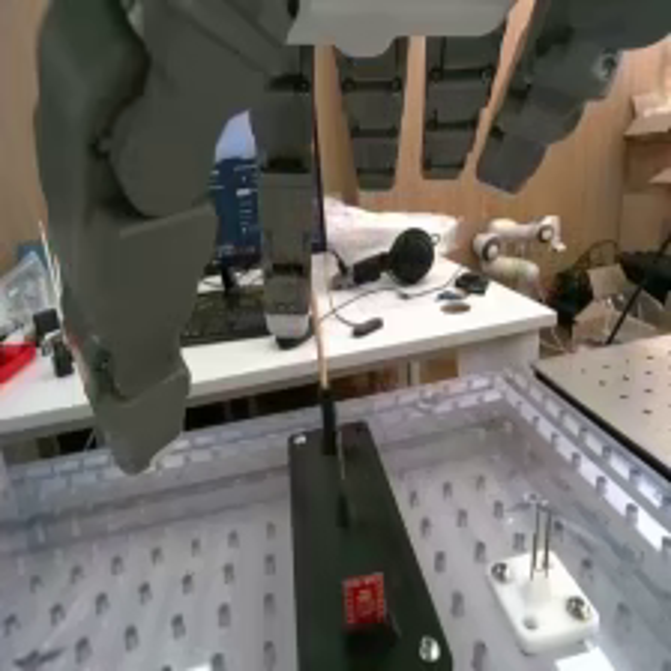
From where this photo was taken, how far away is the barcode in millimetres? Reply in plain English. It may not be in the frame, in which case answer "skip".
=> skip
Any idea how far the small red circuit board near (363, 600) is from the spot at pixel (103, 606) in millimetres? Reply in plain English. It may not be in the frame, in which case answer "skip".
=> It comes to 155 mm.
